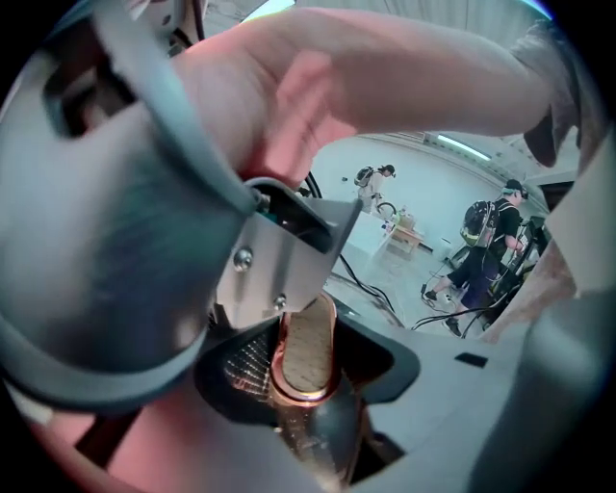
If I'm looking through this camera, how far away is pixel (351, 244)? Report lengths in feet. 3.1ft.
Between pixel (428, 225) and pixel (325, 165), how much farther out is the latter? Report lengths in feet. 4.7ft.
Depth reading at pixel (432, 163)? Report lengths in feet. 8.8ft.
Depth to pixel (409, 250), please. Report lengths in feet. 8.7ft.
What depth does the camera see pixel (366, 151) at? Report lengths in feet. 12.0ft.
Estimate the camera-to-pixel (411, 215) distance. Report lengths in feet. 10.9ft.
